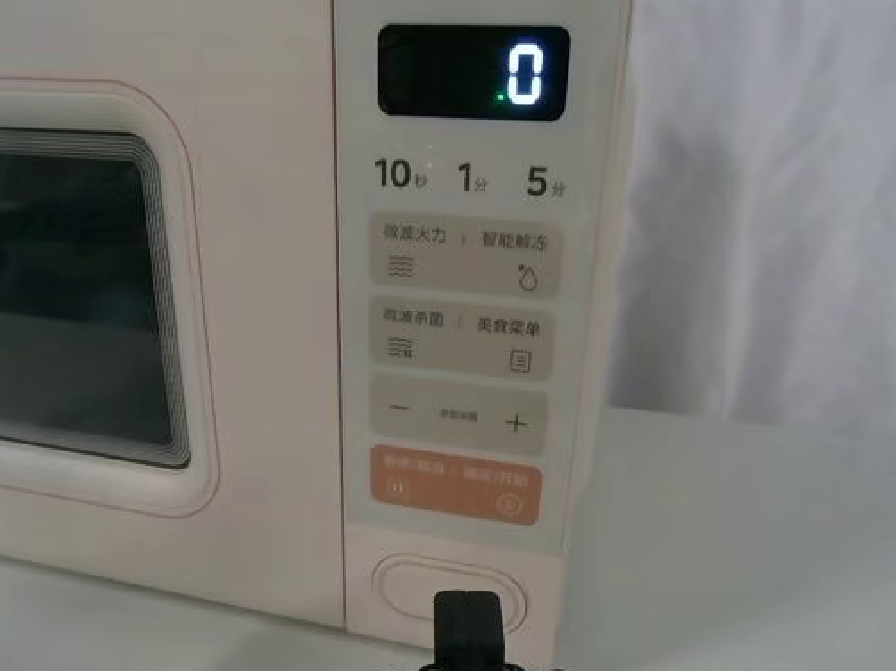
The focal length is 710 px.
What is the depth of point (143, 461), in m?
0.28
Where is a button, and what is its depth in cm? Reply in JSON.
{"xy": [414, 407], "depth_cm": 23.0}
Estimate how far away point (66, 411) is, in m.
0.28
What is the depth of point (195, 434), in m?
0.26
